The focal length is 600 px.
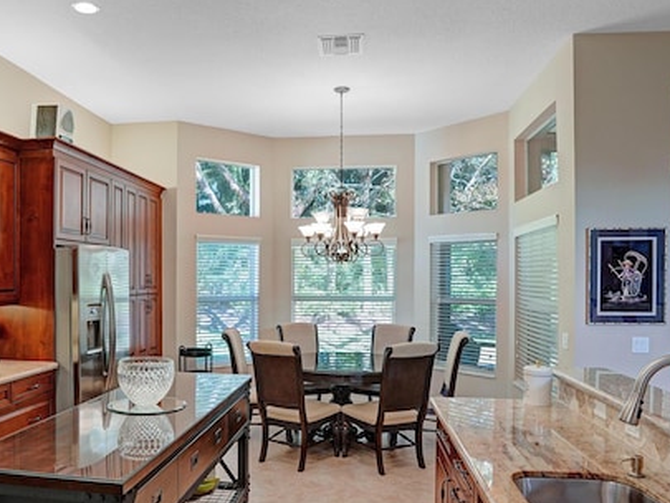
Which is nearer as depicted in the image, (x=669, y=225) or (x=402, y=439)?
(x=669, y=225)

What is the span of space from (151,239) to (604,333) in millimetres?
4165

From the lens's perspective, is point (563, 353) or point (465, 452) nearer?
point (465, 452)

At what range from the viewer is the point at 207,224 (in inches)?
258

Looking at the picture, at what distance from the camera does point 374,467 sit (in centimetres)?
489

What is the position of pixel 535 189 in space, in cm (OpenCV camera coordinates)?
(185, -57, 595)

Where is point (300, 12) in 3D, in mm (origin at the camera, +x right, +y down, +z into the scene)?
(-234, -1516, 3924)

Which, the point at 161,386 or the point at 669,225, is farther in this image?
the point at 669,225

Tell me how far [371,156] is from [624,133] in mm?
3173

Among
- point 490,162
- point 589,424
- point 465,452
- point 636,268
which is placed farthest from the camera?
point 490,162

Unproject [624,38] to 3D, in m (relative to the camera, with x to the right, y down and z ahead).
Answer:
(1.97, -1.46, 4.52)

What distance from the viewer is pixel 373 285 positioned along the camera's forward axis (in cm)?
718

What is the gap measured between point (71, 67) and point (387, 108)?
2988 mm

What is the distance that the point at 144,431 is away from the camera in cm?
218

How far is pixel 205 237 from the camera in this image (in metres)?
6.52

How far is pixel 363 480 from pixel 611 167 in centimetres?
286

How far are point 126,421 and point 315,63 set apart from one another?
11.0 ft

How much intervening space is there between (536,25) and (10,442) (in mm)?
4058

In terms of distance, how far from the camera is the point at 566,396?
317 cm

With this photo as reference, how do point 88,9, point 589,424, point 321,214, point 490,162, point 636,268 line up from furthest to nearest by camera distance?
point 490,162 → point 321,214 → point 636,268 → point 88,9 → point 589,424

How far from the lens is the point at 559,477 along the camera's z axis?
2037 mm

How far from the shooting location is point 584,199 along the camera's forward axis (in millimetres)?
4452

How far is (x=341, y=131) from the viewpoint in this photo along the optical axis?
6941 millimetres
